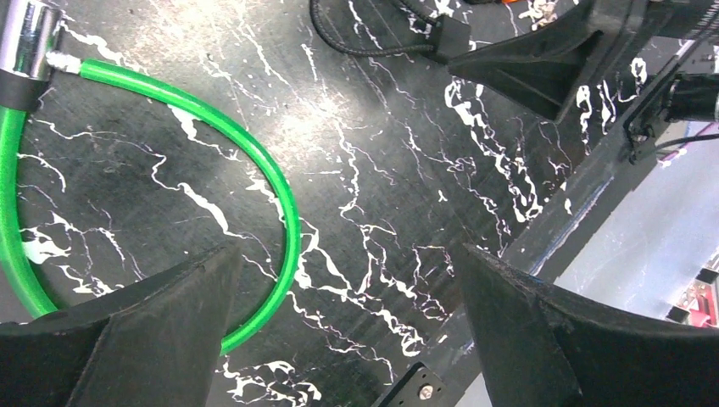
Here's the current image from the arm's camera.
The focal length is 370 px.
**How deep is the metal ferrule @ x=30, y=43 relative to the fingertips, in the gripper's pointing direction? No need to be exact. Tell me briefly.**
Something like 4 in.

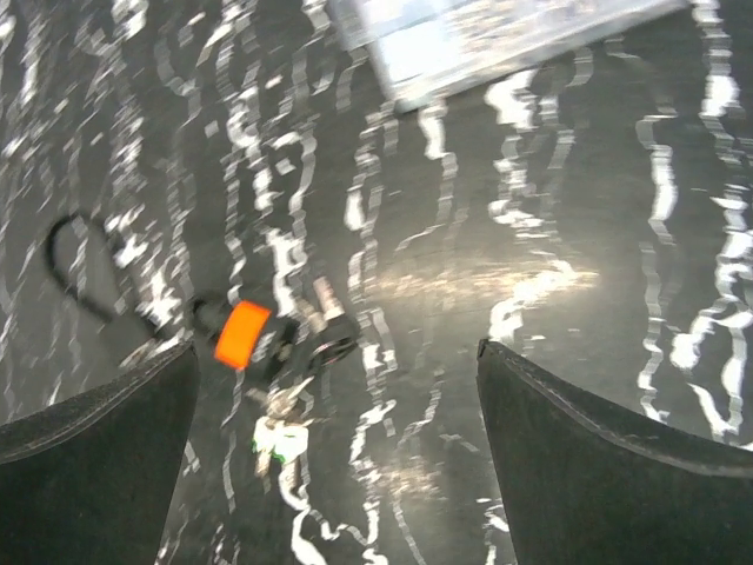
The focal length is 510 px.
**How deep is the padlock @ x=245, y=333 relative to the fingertips, in the gripper's pointing direction? No need to be exact. Tell me briefly.**
Something like 5 in.

